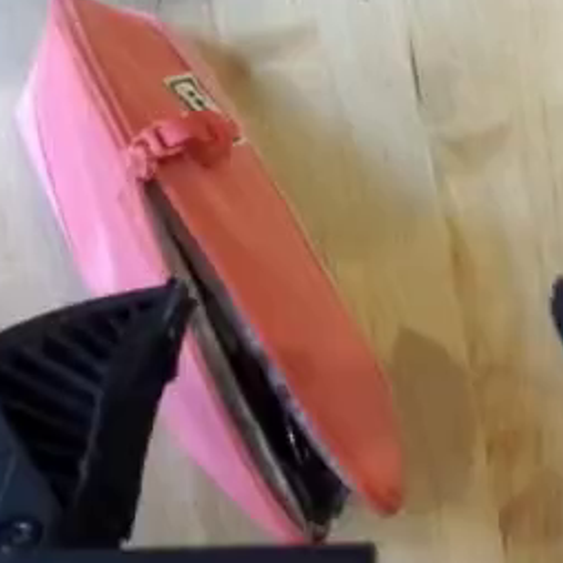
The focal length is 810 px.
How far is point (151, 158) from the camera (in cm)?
26.8
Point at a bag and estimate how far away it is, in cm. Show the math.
Pixel: (202, 242)
Endpoints: (49, 10), (340, 505)
Size in the image = sqrt((340 - 49)^2 + (505 - 10)^2) = 574 px
Real size: about 20.7 cm
Depth = focal length * real size / size in the image = 810 * 20.7 / 574 = 29.2 cm
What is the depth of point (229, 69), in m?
0.370
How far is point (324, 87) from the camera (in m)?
0.382
